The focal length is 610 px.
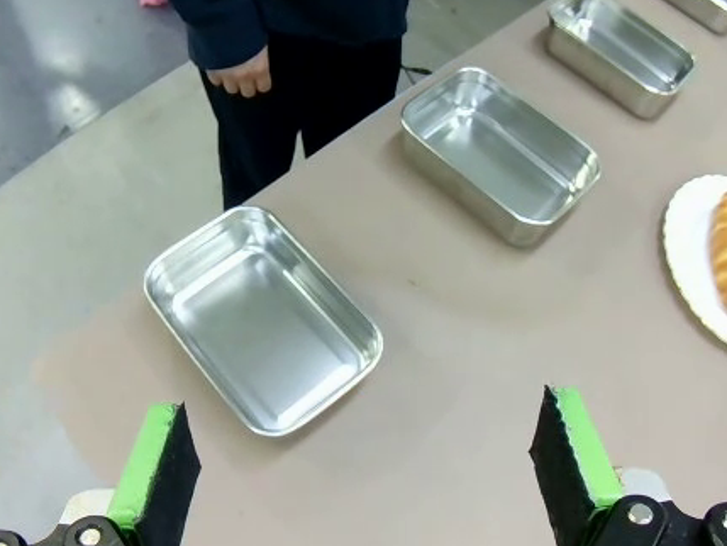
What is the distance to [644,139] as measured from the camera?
666 millimetres

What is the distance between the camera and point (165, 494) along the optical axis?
0.11m

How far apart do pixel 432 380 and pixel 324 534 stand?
15.6cm

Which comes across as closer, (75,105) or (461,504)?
(461,504)

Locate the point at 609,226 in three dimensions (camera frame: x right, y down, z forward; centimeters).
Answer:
(25.5, -4.7, 60.1)

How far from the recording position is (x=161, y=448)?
11.7 cm

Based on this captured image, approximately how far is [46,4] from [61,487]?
1.89 metres

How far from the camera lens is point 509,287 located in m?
0.56

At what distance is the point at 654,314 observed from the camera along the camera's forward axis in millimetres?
555

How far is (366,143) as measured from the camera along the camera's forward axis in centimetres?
62.7

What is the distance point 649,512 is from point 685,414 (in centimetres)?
49.1

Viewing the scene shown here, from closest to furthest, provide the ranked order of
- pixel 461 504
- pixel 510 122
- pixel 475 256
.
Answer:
1. pixel 461 504
2. pixel 475 256
3. pixel 510 122

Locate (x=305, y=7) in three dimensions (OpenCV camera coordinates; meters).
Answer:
(-0.066, -0.324, 0.701)

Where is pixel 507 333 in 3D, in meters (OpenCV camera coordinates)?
(0.129, 0.054, 0.537)

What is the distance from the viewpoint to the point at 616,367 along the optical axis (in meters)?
0.53

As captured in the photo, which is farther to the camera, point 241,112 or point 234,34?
point 241,112

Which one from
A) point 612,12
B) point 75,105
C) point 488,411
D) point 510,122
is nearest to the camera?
point 488,411

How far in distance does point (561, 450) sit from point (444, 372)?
398mm

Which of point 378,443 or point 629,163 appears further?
point 629,163

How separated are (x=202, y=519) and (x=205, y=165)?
1424 millimetres

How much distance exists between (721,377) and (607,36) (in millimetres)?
466

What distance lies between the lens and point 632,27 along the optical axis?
0.71 meters

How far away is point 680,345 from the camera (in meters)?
0.54
